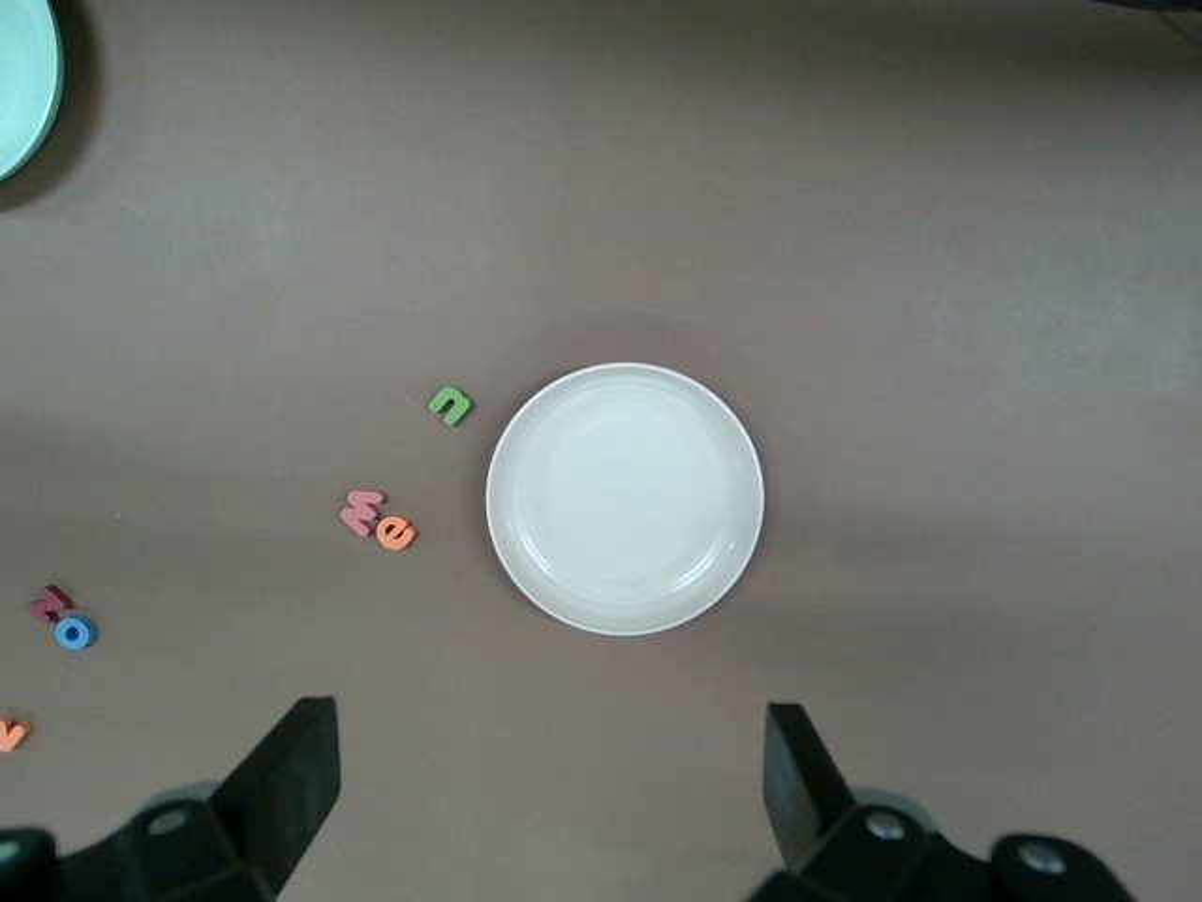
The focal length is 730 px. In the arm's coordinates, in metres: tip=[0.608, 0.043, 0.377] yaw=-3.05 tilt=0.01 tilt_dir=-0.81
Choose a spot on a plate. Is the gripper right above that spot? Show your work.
Plate: pixel (624, 493)
Where the gripper would land: (589, 480)
Error right in the picture ≈ 0.026 m
Error up in the picture ≈ -0.010 m
Picture right, in the arm's axes = (cos(yaw), sin(yaw)) = (cos(-3.05), sin(-3.05)) = (-0.996, -0.091)
Picture up, in the arm's axes = (-sin(yaw), cos(yaw)) = (0.091, -0.996)
Move = error right * picture right + error up * picture up = 0.026 * (-0.996, -0.091) + (-0.010) * (0.091, -0.996) = (-0.027, 0.008) m
New position = tip + move = (0.608, 0.043) + (-0.027, 0.008) = (0.581, 0.051) m
Length of the move = sqrt((-0.027)^2 + 0.008^2) = 0.028 m
Lined up (within 0.02 m)? 0.028 >= 0.02, so no
